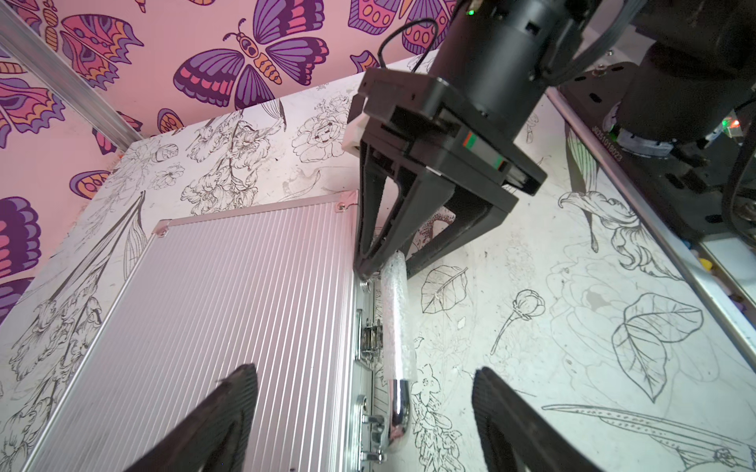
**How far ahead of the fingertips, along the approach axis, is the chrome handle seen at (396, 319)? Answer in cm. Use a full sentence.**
In the pointing direction, the distance still to close between the jaws and the chrome handle seen at (396, 319) is 5.3cm.

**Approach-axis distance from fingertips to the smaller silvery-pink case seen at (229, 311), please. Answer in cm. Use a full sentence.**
Depth-wise, along the approach, the smaller silvery-pink case seen at (229, 311) lies in front of the fingers by 7.6cm.

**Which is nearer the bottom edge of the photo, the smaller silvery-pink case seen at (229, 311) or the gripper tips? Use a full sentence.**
The gripper tips are closer to the bottom edge than the smaller silvery-pink case seen at (229, 311).

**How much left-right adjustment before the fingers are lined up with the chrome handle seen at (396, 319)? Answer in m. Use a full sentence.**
Seen from the wrist camera, the chrome handle seen at (396, 319) is offset from the fingertips by 0.018m right.

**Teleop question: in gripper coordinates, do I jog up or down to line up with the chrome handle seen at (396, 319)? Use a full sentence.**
In the gripper's frame, pointing straight at the chrome handle seen at (396, 319) requires the gripper to move down.

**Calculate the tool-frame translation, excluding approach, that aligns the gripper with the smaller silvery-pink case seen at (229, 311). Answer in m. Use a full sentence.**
In the gripper frame, pointing the fingers straight at the smaller silvery-pink case seen at (229, 311) calls for a shift of 0.093m left and 0.039m down.

